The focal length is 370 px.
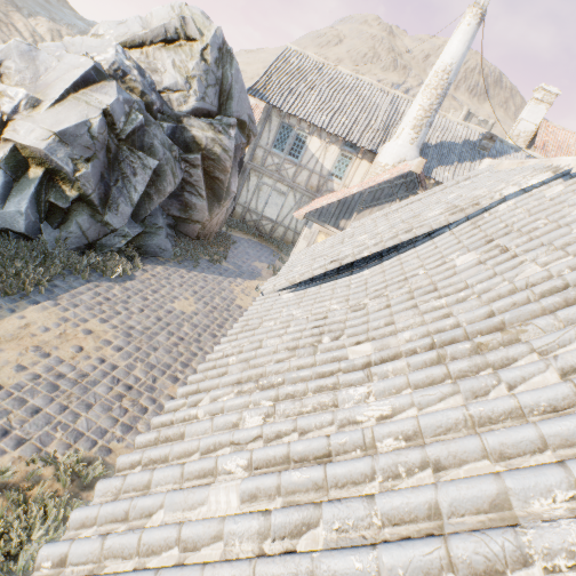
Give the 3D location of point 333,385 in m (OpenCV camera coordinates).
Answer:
(0.27, 0.57, 2.22)

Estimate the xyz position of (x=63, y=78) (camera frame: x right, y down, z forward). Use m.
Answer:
(-5.97, -5.59, 9.31)

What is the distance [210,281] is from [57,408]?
6387mm

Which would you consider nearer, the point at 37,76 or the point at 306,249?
the point at 306,249

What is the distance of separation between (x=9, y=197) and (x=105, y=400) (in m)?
6.03

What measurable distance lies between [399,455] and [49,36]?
6490 cm

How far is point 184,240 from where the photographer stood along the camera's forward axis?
12902 millimetres

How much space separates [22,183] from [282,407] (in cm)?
988

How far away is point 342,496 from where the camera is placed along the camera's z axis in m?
1.42

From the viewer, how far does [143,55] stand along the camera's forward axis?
11.8 meters

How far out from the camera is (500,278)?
259 centimetres

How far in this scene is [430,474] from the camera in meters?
1.36

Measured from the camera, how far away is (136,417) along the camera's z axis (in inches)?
243

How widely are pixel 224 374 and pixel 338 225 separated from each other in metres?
8.85

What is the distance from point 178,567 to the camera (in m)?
1.33

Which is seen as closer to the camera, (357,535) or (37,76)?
(357,535)

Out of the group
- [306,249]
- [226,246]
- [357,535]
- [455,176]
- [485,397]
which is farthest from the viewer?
[455,176]

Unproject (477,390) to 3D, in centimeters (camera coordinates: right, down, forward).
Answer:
(83, 45, 165)

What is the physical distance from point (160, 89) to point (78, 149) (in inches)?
157

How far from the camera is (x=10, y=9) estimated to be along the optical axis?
45073 millimetres

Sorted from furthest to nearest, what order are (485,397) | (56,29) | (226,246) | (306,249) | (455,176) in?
(56,29), (455,176), (226,246), (306,249), (485,397)

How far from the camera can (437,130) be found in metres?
17.0

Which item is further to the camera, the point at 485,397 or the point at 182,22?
the point at 182,22
